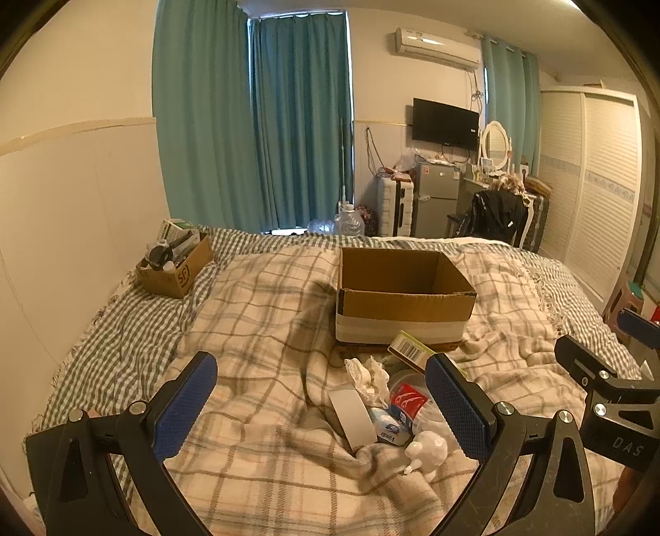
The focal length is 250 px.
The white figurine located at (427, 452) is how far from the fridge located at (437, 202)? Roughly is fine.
2225 mm
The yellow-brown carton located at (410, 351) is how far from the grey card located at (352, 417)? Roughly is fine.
107 mm
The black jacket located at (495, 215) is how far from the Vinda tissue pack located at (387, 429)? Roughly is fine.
1584 mm
